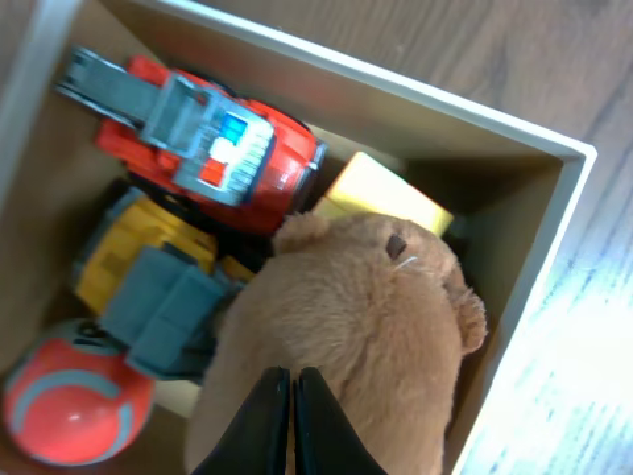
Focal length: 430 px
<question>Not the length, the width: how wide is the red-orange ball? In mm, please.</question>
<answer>52 millimeters</answer>
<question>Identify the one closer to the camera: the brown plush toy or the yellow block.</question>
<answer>the brown plush toy</answer>
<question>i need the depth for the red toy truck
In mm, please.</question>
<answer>163 millimeters</answer>
